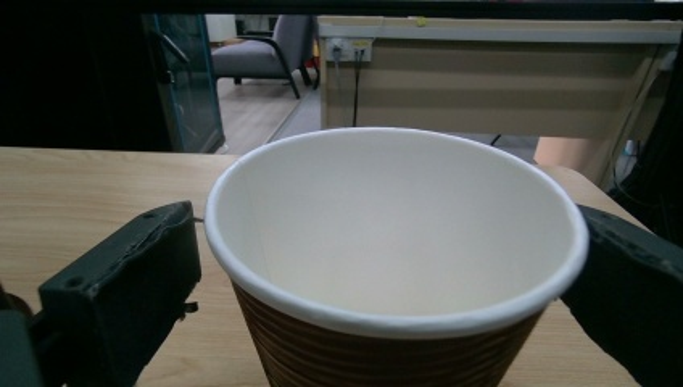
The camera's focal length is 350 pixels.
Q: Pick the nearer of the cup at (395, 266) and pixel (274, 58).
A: The cup at (395, 266), it seems.
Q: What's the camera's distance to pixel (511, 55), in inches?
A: I'd say 50 in.
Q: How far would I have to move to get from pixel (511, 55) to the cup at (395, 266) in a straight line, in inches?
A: It's about 56 in.
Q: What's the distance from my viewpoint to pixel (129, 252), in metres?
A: Somewhere near 0.07 m.
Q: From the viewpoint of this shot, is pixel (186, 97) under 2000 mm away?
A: yes
